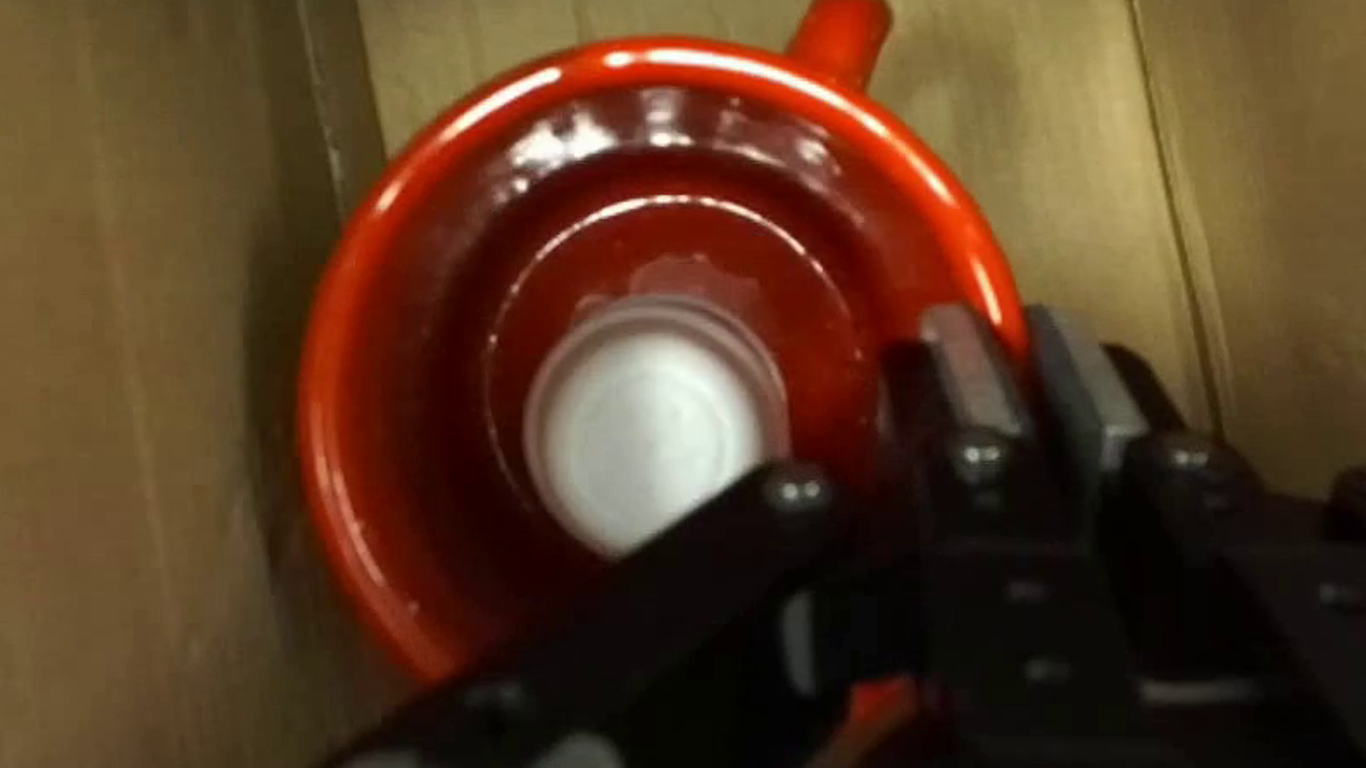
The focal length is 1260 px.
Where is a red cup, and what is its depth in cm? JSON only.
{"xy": [697, 223], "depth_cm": 18.2}
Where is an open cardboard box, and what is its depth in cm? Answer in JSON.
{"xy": [62, 233], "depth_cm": 13.9}
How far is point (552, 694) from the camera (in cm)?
9.4
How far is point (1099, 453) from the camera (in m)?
0.14
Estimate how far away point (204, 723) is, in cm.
15.9
